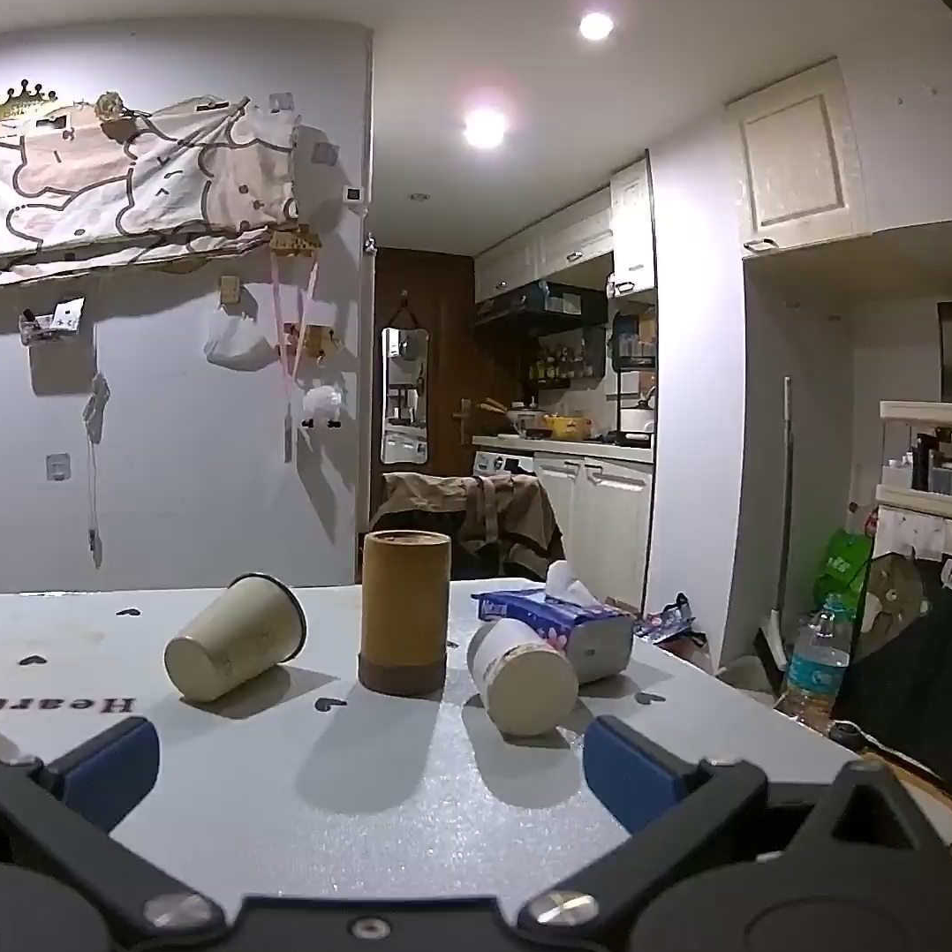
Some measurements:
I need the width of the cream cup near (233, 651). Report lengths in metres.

0.067 metres

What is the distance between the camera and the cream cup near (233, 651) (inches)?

18.4 inches

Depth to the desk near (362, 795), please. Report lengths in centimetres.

35.9 centimetres

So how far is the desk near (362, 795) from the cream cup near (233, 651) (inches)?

6.3 inches

